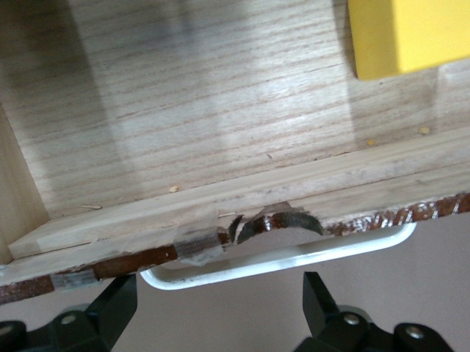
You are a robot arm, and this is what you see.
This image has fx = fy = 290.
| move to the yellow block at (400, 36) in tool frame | Right 82 millimeters, then up 128 millimeters, then back 29 millimeters. |
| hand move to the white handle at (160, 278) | Left 37 millimeters, then up 1 millimeter, then forward 10 millimeters. |
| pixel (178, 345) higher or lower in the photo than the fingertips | Lower. |
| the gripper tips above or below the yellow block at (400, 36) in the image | Below. |
